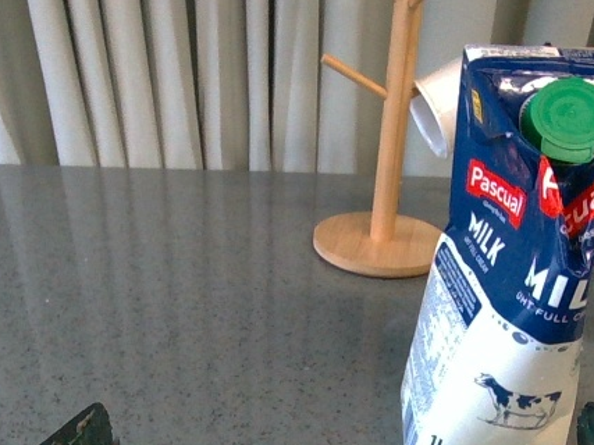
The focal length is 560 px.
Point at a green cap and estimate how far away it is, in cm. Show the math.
Position in the image: (568, 118)
Opposite edges: (545, 153), (590, 84)
Size in pixels = √((590 − 545)² + (153 − 84)²) = 82 px
Real size ≈ 3.0 cm
Depth = focal length × real size ÷ size in pixels = 560 × 3.0 ÷ 82 = 20.5 cm
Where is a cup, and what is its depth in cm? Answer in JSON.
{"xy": [434, 106], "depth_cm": 43.2}
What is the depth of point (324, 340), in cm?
39.5
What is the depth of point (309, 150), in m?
0.717
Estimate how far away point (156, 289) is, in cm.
45.1
